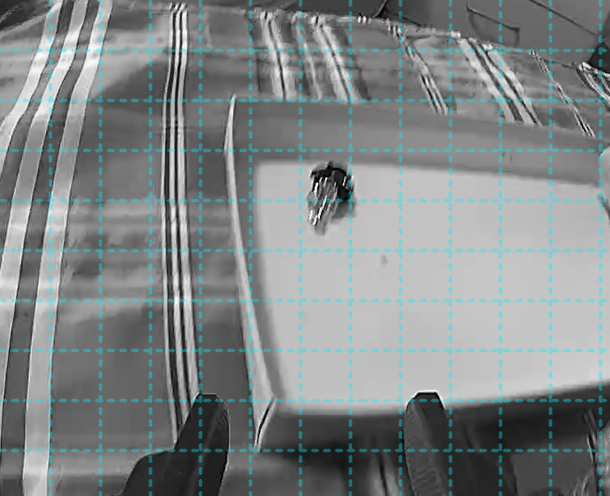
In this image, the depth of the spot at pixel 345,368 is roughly 8 inches.
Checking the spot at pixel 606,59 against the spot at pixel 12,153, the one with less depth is the spot at pixel 12,153.
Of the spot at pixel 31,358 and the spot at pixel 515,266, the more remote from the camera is the spot at pixel 515,266.
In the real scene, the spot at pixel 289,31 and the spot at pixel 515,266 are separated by 9 inches, point to point.
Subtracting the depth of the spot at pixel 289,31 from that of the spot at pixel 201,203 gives -5 inches.
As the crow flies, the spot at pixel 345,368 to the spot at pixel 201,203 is 4 inches.
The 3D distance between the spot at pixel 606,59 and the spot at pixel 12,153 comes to 47 inches.
